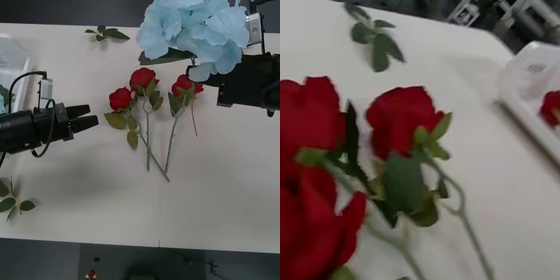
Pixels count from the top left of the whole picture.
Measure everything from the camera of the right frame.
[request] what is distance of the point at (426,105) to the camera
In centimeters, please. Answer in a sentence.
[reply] The distance from the camera to the point at (426,105) is 42.1 centimeters.
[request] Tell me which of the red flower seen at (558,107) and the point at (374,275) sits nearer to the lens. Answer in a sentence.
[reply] Depth-wise, of the red flower seen at (558,107) and the point at (374,275), the nearer is the point at (374,275).
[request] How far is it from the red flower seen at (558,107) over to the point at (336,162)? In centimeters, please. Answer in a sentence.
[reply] The point at (336,162) lies at a distance from the red flower seen at (558,107) of about 64.0 centimeters.
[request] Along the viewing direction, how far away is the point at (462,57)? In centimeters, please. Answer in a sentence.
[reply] Looking through the camera, the point at (462,57) is about 86.0 centimeters away.
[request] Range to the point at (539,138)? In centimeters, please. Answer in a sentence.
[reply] Looking through the camera, the point at (539,138) is about 75.2 centimeters away.
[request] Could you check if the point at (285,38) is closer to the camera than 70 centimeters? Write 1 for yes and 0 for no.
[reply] 1
